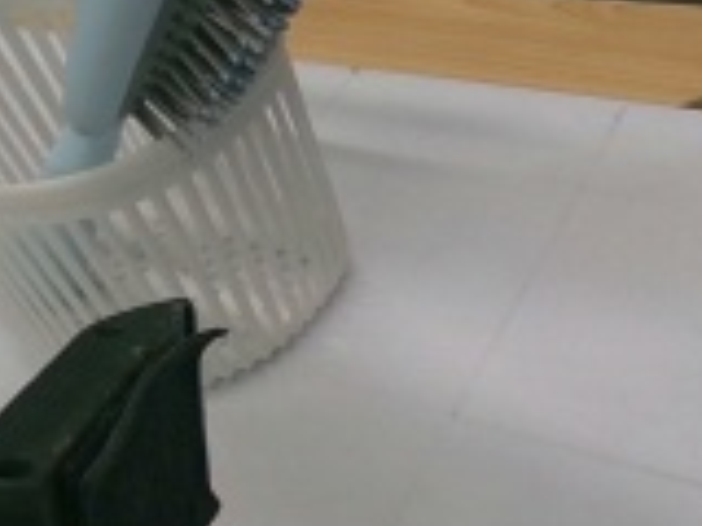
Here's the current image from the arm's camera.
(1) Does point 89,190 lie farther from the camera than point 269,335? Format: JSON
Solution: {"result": false}
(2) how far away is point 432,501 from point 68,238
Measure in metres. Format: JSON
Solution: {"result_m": 0.116}
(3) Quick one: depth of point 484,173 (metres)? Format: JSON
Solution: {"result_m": 0.344}
